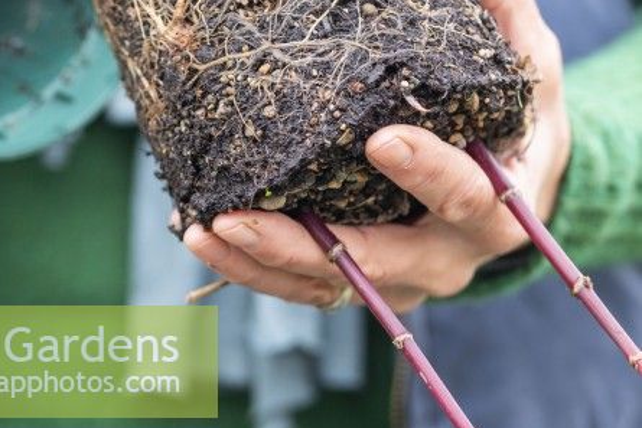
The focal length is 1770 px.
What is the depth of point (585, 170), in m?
0.558
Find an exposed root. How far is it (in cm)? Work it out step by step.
Pixel: (299, 39)
Opposite edges: (95, 0), (528, 82)
Apparent size = sqrt((528 - 95)**2 + (82 - 0)**2) = 441 px
Real size ~ 12.0 cm
Depth = focal length * real size / apparent size = 1770 * 12.0 / 441 = 48.2 cm
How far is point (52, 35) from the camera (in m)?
0.597
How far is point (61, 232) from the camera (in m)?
0.645
